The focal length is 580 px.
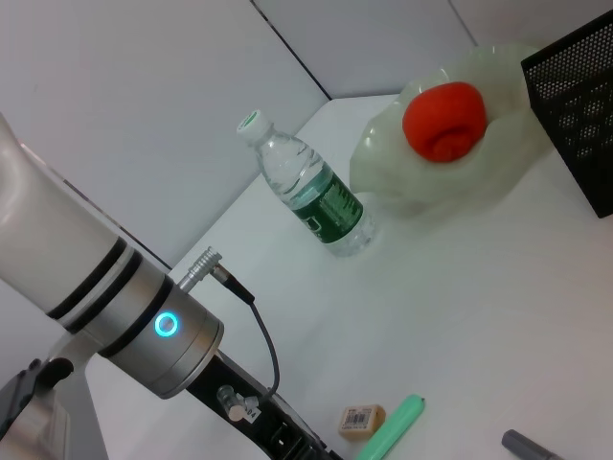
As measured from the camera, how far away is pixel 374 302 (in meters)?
0.541

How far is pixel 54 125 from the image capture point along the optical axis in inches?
33.53

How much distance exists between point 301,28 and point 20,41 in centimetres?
40.2

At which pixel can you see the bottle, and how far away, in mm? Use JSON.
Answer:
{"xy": [312, 186], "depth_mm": 576}

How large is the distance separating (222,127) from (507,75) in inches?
20.07

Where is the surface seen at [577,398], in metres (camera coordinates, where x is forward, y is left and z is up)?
(0.348, -0.157, -0.099)

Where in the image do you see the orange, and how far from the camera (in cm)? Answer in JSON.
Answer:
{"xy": [443, 116], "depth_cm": 59.1}

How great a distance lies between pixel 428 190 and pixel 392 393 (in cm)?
20.7

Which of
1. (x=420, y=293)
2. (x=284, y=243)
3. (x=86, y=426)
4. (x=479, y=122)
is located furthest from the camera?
(x=86, y=426)

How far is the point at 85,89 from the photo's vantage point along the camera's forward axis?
86.1 centimetres

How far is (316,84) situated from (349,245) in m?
0.498

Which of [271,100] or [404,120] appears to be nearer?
[404,120]

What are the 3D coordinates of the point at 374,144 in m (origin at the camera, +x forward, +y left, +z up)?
(0.662, -0.071, 0.100)

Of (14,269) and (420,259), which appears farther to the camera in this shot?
(420,259)

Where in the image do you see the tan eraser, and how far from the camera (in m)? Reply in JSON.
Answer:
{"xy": [361, 420], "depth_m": 0.430}

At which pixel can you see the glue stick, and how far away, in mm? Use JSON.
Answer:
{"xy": [392, 428], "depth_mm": 410}

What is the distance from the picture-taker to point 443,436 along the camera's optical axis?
1.280ft

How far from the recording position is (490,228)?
50.5 centimetres

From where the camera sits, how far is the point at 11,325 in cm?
86.5

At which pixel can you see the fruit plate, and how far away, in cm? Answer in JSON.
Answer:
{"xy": [460, 177], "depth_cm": 53.8}

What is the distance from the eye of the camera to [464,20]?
63.4 cm

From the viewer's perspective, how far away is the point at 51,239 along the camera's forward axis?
1.075 feet
